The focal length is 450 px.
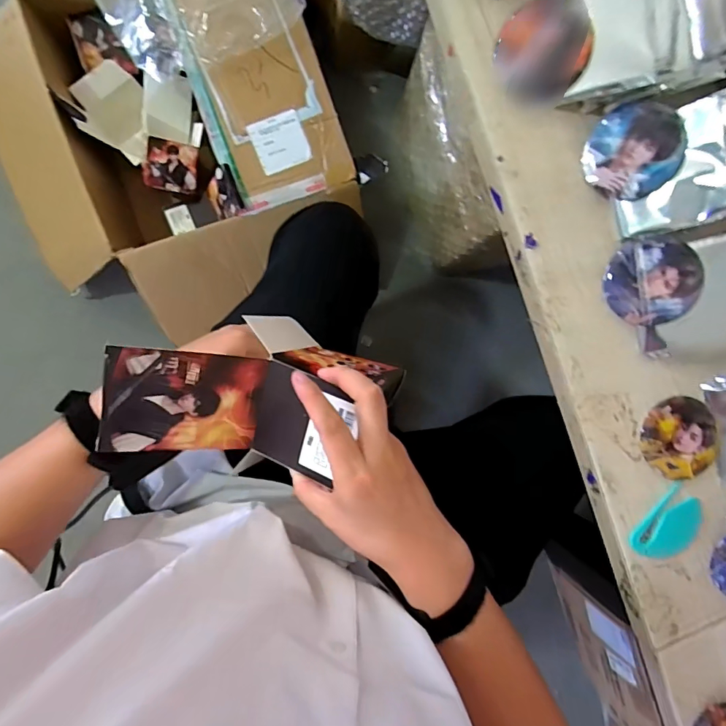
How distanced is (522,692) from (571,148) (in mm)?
452

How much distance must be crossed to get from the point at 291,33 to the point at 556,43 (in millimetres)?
675

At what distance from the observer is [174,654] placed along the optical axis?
24.1 centimetres

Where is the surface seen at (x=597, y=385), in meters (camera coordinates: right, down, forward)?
(0.203, 0.019, 0.393)

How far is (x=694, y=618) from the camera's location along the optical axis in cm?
41.0

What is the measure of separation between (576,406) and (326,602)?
26.4 centimetres

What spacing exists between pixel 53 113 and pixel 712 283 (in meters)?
1.033

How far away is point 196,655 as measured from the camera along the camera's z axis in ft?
0.814

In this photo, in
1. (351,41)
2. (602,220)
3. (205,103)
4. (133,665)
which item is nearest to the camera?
(133,665)

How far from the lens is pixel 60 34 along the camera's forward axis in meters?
0.881

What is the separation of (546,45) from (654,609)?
0.494 m

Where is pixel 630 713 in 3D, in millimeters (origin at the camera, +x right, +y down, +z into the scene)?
(598, 782, 1009)

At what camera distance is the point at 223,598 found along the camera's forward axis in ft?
0.968

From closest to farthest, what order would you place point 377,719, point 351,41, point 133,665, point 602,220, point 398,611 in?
point 133,665, point 377,719, point 398,611, point 602,220, point 351,41

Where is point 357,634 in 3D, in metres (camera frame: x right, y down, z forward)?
(-0.004, 0.202, 0.336)

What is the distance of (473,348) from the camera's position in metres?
1.101

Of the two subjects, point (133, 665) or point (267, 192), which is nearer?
point (133, 665)

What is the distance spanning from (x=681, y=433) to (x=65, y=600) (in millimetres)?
469

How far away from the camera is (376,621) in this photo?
0.344 metres

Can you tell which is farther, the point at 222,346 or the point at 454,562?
the point at 222,346

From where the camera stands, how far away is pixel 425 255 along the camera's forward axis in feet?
3.550

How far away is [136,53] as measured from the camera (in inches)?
33.19

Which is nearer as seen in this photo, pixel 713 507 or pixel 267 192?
pixel 713 507
